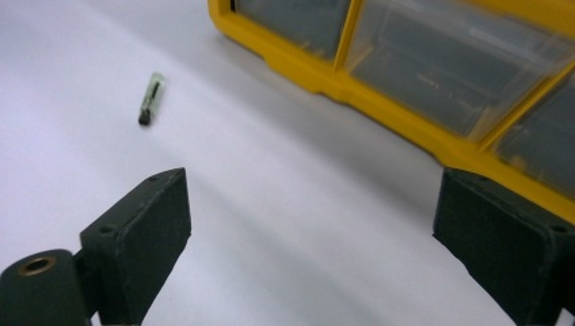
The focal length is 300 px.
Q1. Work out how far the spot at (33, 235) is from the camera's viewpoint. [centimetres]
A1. 16.6

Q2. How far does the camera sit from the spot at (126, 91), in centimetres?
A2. 23.7

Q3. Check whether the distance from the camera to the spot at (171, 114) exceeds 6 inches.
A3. yes

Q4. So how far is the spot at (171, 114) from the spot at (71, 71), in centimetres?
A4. 10.0

